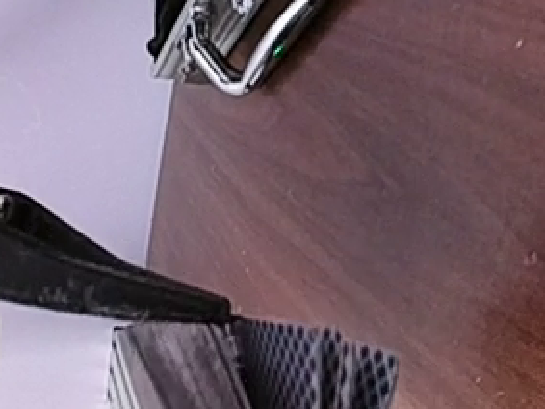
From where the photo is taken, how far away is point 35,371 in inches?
22.39

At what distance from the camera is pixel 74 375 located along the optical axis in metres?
0.585

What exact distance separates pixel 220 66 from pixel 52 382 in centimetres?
41.6

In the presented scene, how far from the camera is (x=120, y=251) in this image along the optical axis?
532mm

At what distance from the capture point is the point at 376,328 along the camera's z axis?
19.4 cm

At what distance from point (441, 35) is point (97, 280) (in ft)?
0.364

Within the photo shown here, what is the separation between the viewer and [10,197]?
0.509ft

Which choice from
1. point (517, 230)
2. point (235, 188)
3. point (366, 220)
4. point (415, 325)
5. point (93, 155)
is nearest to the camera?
point (517, 230)

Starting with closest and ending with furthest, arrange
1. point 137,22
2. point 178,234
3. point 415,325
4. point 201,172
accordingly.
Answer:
point 415,325, point 201,172, point 178,234, point 137,22

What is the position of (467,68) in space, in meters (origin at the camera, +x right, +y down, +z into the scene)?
(0.050, -0.034, 0.160)

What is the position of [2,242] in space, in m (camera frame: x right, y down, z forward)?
(-0.051, 0.008, 0.118)

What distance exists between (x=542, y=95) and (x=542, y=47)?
0.011m

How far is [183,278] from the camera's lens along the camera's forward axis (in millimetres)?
383

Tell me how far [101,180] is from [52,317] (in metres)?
0.140

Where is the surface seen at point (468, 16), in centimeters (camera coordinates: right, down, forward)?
(5.1, -4.8, 15.9)

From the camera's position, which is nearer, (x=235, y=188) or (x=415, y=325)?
(x=415, y=325)

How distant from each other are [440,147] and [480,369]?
2.33 inches

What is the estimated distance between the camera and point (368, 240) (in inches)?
7.91

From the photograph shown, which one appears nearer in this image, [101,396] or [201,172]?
[201,172]

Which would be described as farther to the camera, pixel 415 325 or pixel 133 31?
pixel 133 31

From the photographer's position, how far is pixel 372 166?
201mm

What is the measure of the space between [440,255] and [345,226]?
0.051 metres

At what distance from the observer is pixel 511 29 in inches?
5.69
